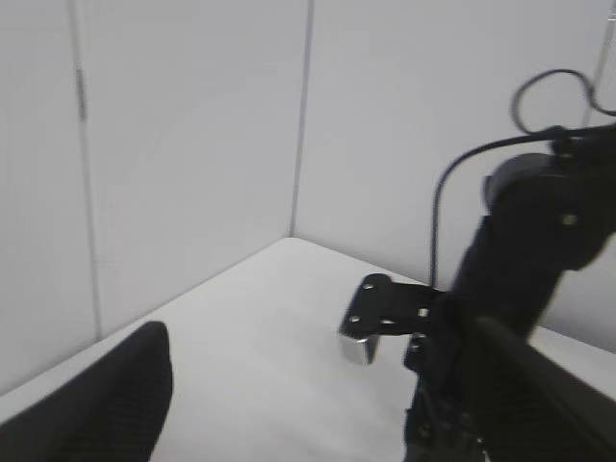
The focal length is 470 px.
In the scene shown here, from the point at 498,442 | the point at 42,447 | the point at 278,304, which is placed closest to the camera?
the point at 42,447

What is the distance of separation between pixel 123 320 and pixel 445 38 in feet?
1.769

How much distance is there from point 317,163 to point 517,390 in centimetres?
70.6

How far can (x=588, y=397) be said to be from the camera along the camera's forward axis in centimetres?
8.2

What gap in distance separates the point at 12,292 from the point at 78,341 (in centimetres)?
10.4

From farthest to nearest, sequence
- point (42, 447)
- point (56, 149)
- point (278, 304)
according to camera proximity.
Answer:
point (278, 304), point (56, 149), point (42, 447)

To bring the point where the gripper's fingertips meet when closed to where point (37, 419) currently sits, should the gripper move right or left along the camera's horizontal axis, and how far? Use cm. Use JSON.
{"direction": "left", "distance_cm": 4.7}

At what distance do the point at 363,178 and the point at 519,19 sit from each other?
0.302 metres

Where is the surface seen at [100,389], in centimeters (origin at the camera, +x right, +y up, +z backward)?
(-3.8, -3.2, -8.7)

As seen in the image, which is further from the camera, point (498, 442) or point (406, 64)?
point (406, 64)

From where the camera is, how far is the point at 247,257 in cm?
73.6

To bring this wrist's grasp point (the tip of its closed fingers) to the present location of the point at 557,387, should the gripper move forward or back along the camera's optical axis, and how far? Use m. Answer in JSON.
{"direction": "back", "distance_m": 0.035}

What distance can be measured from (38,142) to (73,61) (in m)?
0.081

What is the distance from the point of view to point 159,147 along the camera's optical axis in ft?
1.725

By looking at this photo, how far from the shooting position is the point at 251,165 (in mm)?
686

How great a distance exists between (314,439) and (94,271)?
10.68 inches

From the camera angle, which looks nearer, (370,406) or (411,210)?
(370,406)

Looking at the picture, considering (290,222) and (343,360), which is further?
(290,222)

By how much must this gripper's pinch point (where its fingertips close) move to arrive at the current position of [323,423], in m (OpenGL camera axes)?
(0.012, -0.160, -0.328)

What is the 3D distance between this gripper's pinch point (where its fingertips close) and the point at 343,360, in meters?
0.434

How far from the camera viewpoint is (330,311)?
621 mm

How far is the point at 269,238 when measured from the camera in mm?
780

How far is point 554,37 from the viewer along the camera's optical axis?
1.887 ft

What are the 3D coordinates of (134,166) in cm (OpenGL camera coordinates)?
(-18.3, 5.2, -50.1)

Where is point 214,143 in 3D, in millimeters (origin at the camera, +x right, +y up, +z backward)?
(-120, 91, -604)

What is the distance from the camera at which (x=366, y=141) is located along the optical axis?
0.737m

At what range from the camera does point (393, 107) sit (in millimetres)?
701
